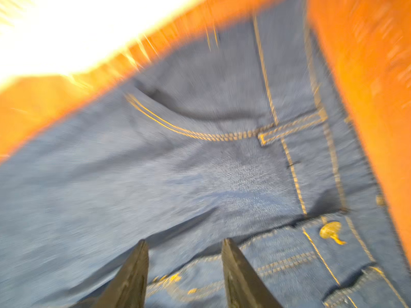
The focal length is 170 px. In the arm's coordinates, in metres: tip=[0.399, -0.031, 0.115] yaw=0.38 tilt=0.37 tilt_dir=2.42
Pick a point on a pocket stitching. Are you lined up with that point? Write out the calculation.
Pocket stitching: pixel (188, 132)
Spot straight below the gripper: (201, 187)
Offset right in the image ≈ -0.015 m
Offset up in the image ≈ 0.055 m
Image right, in the arm's axes = (cos(yaw), sin(yaw)) = (cos(0.38), sin(0.38)) = (0.929, 0.371)
Image up, in the arm's axes = (-sin(yaw), cos(yaw)) = (-0.371, 0.929)
Move = offset right × image right + offset up × image up = -0.015 × (0.929, 0.371) + 0.055 × (-0.371, 0.929) = (-0.034, 0.046) m
Target = tip + move = (0.399, -0.031) + (-0.034, 0.046) = (0.365, 0.015) m
Distance to move = √((-0.034)² + 0.046²) = 0.057 m
Lined up (within 0.02 m)? 0.057 ≥ 0.02, so no
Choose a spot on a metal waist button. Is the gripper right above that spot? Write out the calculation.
Metal waist button: pixel (331, 230)
Spot straight below the gripper: (201, 187)
Offset right in the image ≈ 0.131 m
Offset up in the image ≈ -0.035 m
Image right, in the arm's axes = (cos(yaw), sin(yaw)) = (cos(0.38), sin(0.38)) = (0.929, 0.371)
Image up, in the arm's axes = (-sin(yaw), cos(yaw)) = (-0.371, 0.929)
Move = offset right × image right + offset up × image up = 0.131 × (0.929, 0.371) + (-0.035) × (-0.371, 0.929) = (0.135, 0.016) m
Target = tip + move = (0.399, -0.031) + (0.135, 0.016) = (0.534, -0.015) m
Distance to move = √(0.135² + 0.016²) = 0.136 m
Lined up (within 0.02 m)? 0.136 ≥ 0.02, so no
